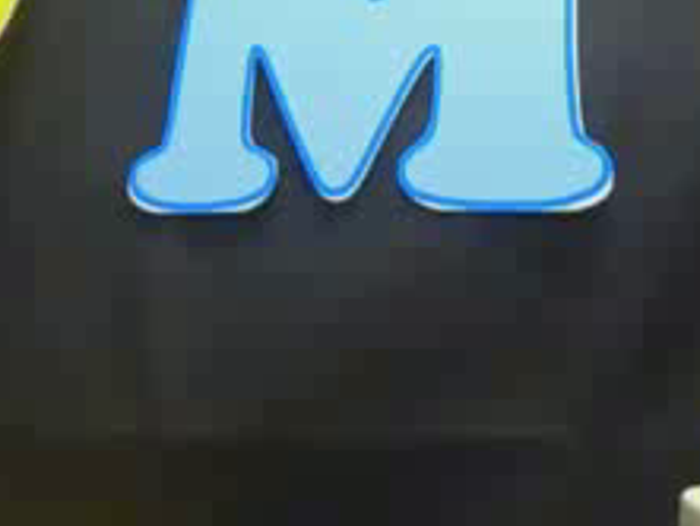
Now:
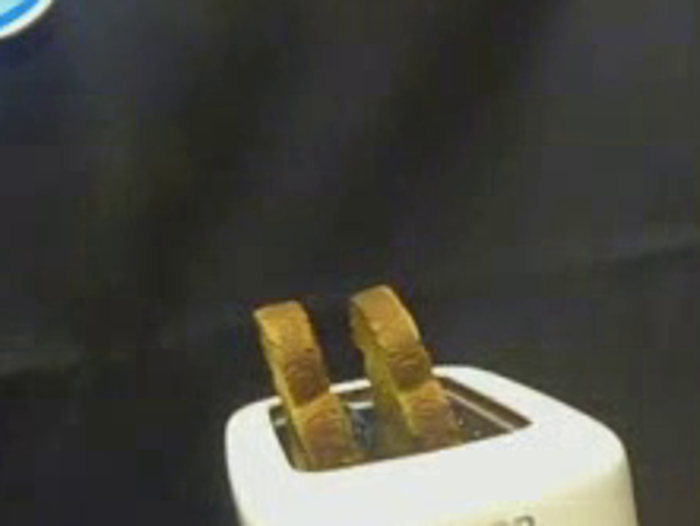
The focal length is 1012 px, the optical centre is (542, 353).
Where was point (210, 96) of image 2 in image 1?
[696, 273]
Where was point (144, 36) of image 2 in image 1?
[648, 216]
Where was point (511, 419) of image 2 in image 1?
out of view
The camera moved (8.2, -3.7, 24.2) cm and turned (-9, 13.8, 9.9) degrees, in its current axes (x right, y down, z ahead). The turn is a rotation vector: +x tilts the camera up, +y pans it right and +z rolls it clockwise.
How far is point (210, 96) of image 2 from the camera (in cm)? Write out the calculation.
In image 1: (696, 273)
Lens distortion: too large to triangulate
Estimated depth ≈ 47.7 cm
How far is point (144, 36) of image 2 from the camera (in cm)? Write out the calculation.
In image 1: (648, 216)
Lens distortion: too large to triangulate
Estimated depth ≈ 45.6 cm
